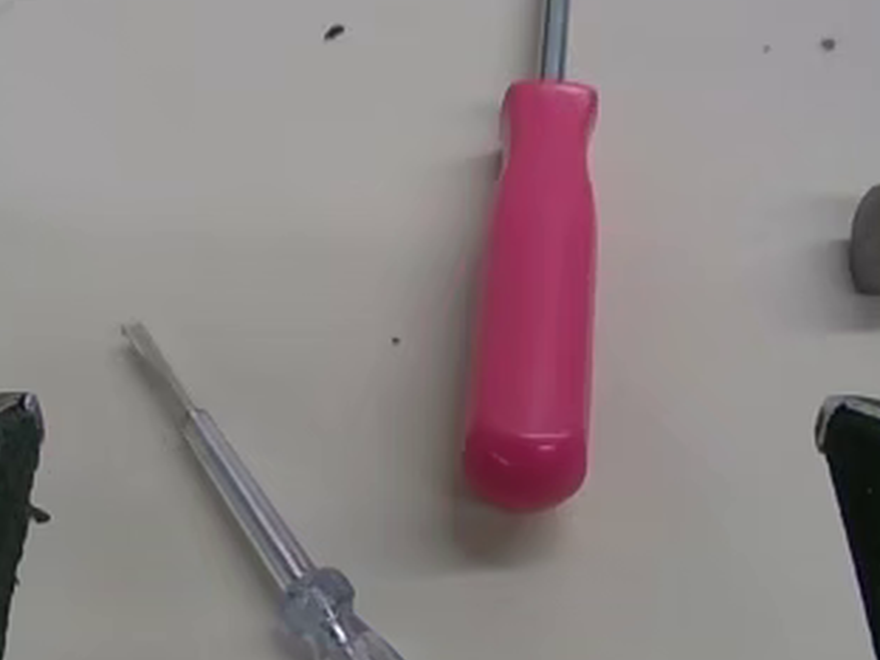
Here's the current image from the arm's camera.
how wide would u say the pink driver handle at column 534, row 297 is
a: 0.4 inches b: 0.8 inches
b
